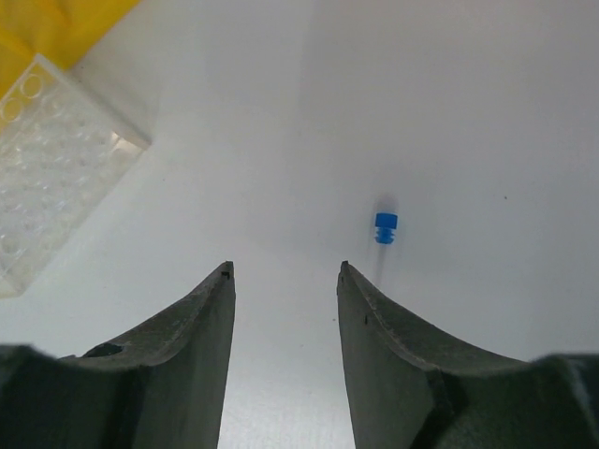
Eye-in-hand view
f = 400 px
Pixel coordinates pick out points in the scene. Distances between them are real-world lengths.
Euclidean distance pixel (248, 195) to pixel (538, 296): 7.2 inches.
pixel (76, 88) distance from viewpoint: 10.3 inches.
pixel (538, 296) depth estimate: 9.3 inches.
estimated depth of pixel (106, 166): 10.3 inches.
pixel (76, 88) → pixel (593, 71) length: 12.8 inches.
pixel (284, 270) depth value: 9.8 inches.
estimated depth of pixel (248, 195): 10.0 inches.
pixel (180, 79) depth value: 10.5 inches.
